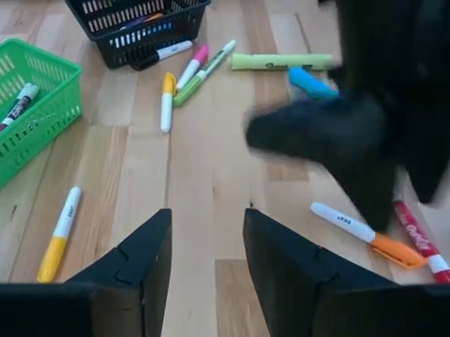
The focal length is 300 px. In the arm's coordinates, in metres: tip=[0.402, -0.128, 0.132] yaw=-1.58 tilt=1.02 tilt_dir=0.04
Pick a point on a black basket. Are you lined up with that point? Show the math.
Black basket: at (127, 45)
Where the gripper would land, going straight down: (212, 317)
Error right in the picture ≈ -0.085 m
Error up in the picture ≈ 0.291 m
Picture right, in the arm's axes = (cos(yaw), sin(yaw)) = (cos(-1.58), sin(-1.58)) = (-0.009, -1.000)
Picture up, in the arm's axes = (-sin(yaw), cos(yaw)) = (1.000, -0.009)
Move = error right × picture right + error up × picture up = -0.085 × (-0.009, -1.000) + 0.291 × (1.000, -0.009) = (0.292, 0.082) m
New position = tip + move = (0.402, -0.128) + (0.292, 0.082) = (0.694, -0.046) m
Length of the move = √(0.292² + 0.082²) = 0.303 m
Lined up (within 0.02 m)? 0.303 ≥ 0.02, so no
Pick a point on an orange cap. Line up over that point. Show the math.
Orange cap: at (389, 247)
Where the gripper would land, going straight down: (212, 317)
Error right in the picture ≈ 0.141 m
Error up in the picture ≈ 0.046 m
Picture right, in the arm's axes = (cos(yaw), sin(yaw)) = (cos(-1.58), sin(-1.58)) = (-0.009, -1.000)
Picture up, in the arm's axes = (-sin(yaw), cos(yaw)) = (1.000, -0.009)
Move = error right × picture right + error up × picture up = 0.141 × (-0.009, -1.000) + 0.046 × (1.000, -0.009) = (0.045, -0.141) m
New position = tip + move = (0.402, -0.128) + (0.045, -0.141) = (0.447, -0.269) m
Length of the move = √(0.045² + (-0.141)²) = 0.148 m
Lined up before the move (within 0.02 m)? 0.148 ≥ 0.02, so no
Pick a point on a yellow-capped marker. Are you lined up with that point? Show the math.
Yellow-capped marker: at (168, 94)
Where the gripper would land, going straight down: (212, 317)
Error right in the picture ≈ -0.035 m
Error up in the picture ≈ 0.226 m
Picture right, in the arm's axes = (cos(yaw), sin(yaw)) = (cos(-1.58), sin(-1.58)) = (-0.009, -1.000)
Picture up, in the arm's axes = (-sin(yaw), cos(yaw)) = (1.000, -0.009)
Move = error right × picture right + error up × picture up = -0.035 × (-0.009, -1.000) + 0.226 × (1.000, -0.009) = (0.226, 0.033) m
New position = tip + move = (0.402, -0.128) + (0.226, 0.033) = (0.628, -0.095) m
Length of the move = √(0.226² + 0.033²) = 0.228 m
Lined up (within 0.02 m)? 0.228 ≥ 0.02, so no
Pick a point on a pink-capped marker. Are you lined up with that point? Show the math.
Pink-capped marker: at (200, 57)
Where the gripper would land, going straight down: (212, 317)
Error right in the picture ≈ 0.002 m
Error up in the picture ≈ 0.286 m
Picture right, in the arm's axes = (cos(yaw), sin(yaw)) = (cos(-1.58), sin(-1.58)) = (-0.009, -1.000)
Picture up, in the arm's axes = (-sin(yaw), cos(yaw)) = (1.000, -0.009)
Move = error right × picture right + error up × picture up = 0.002 × (-0.009, -1.000) + 0.286 × (1.000, -0.009) = (0.286, -0.005) m
New position = tip + move = (0.402, -0.128) + (0.286, -0.005) = (0.688, -0.133) m
Length of the move = √(0.286² + (-0.005)²) = 0.286 m
Lined up (within 0.02 m)? 0.286 ≥ 0.02, so no
